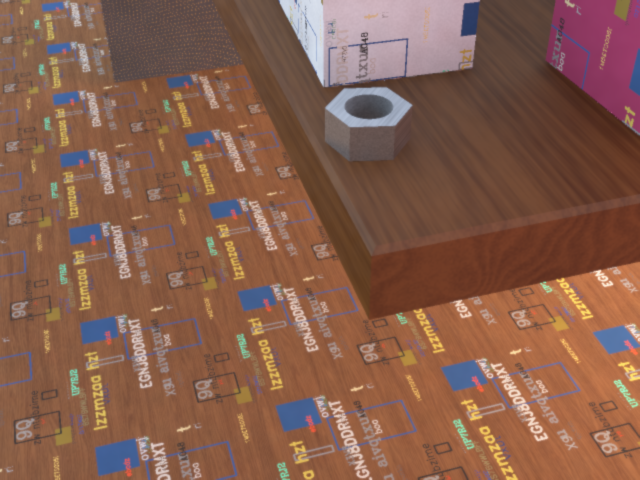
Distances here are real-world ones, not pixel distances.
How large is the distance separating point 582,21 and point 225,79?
196.8 centimetres

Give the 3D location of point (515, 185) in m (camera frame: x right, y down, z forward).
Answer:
(0.063, -0.018, 0.284)

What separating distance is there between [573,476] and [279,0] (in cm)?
107.4

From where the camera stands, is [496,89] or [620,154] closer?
[620,154]

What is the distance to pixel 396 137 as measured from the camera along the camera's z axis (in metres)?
0.29

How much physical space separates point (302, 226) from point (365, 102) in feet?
4.76

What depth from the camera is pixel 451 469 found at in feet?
4.26

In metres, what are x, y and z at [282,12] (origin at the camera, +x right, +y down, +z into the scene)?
(-0.017, -0.100, 0.388)

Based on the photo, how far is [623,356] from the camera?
1473mm

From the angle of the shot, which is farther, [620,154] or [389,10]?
[389,10]

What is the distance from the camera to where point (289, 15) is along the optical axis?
0.38 m

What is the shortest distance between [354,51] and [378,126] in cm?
5.3

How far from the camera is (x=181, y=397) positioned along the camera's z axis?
4.624 feet

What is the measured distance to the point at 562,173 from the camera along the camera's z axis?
28.9 cm

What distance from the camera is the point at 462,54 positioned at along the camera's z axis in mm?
340

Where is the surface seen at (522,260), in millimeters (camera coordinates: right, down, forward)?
(64, 7, 280)

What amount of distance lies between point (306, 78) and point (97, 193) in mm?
1578

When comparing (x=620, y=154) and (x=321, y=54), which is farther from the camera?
(x=321, y=54)

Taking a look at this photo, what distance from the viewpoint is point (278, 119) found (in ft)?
1.17

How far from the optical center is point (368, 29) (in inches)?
12.73
